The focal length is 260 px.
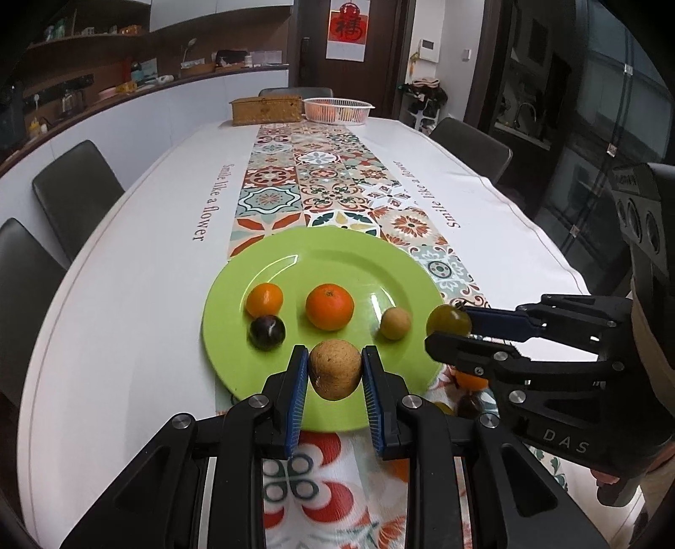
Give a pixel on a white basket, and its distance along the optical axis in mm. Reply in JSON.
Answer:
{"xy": [337, 110], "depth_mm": 729}

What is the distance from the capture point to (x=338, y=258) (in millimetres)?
280

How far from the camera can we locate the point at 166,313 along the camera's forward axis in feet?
0.728

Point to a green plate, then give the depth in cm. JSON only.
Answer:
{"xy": [337, 262], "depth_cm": 27.8}

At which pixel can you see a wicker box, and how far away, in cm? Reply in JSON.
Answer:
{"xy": [265, 110], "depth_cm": 73.0}

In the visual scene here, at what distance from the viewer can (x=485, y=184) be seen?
0.532 metres

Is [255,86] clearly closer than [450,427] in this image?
No

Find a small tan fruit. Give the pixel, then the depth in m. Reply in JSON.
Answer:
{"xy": [395, 322], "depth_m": 0.205}

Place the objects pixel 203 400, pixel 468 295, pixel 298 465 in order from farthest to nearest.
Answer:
pixel 468 295 → pixel 203 400 → pixel 298 465

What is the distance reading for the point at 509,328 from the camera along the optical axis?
0.126 meters

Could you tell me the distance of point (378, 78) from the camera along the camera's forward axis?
67.72 inches

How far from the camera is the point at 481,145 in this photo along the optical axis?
1.913 feet

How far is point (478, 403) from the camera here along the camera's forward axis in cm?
16.4

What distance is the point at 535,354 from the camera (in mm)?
218

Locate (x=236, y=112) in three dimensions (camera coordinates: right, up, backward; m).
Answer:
(-0.344, 0.613, -0.716)

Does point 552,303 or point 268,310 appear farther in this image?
point 268,310

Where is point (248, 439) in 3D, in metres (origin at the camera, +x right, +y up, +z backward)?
(-0.024, -0.043, -0.061)

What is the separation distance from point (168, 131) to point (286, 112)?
1189 millimetres

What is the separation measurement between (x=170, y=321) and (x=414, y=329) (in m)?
0.232

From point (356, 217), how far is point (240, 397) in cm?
27.8

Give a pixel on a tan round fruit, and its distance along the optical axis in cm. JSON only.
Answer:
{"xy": [335, 369], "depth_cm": 10.4}

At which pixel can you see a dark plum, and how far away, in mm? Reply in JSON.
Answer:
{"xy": [267, 332], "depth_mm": 192}

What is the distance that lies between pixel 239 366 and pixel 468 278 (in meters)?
0.270
